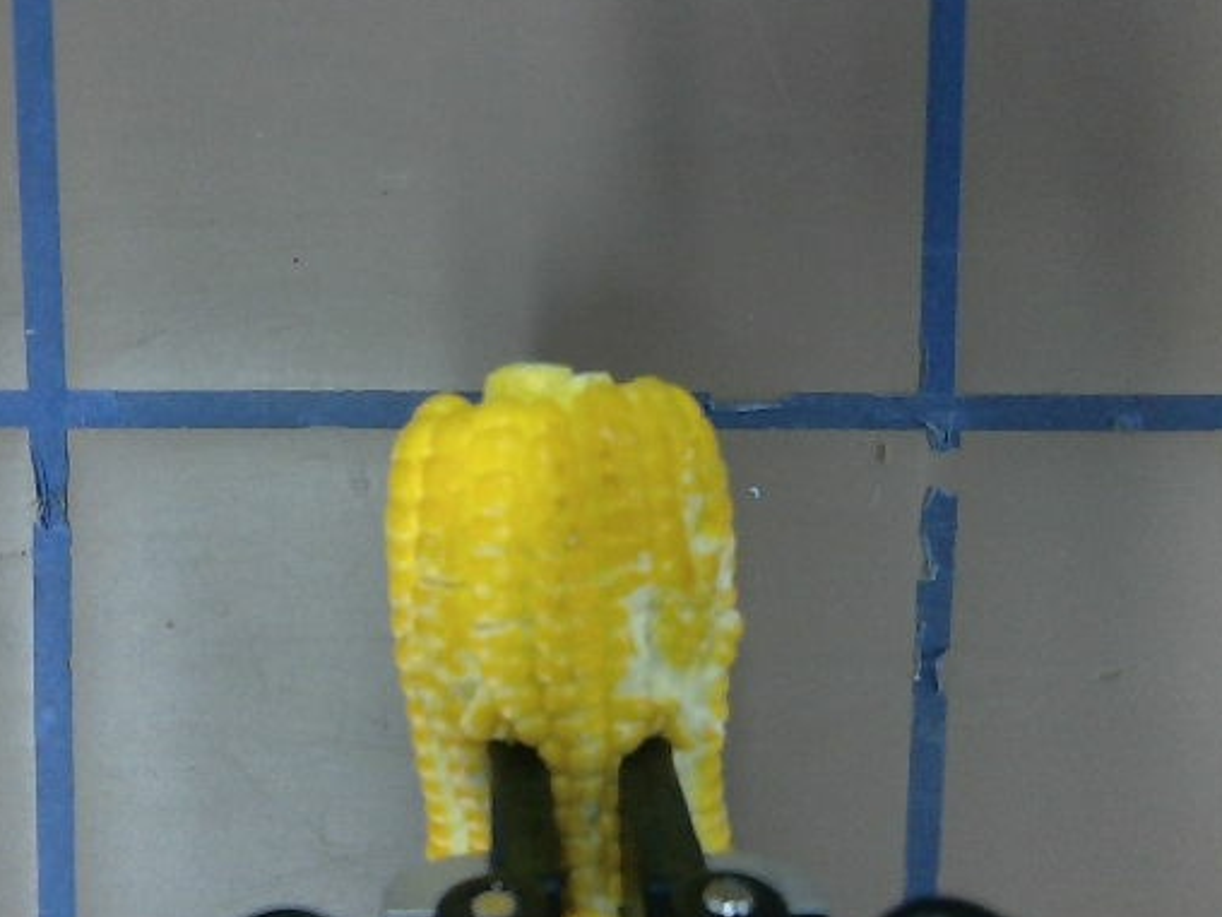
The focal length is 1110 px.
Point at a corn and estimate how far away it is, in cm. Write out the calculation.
Pixel: (561, 513)
Opposite edges: (401, 686), (730, 662)
Apparent span = sqrt((730 - 401)^2 + (686 - 662)^2) = 330 px
Real span ≈ 4.9 cm
Depth = focal length * real span / apparent span = 1110 * 4.9 / 330 = 16.5 cm
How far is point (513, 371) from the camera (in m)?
0.18
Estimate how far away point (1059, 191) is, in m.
0.30
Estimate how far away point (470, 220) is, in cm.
29.6
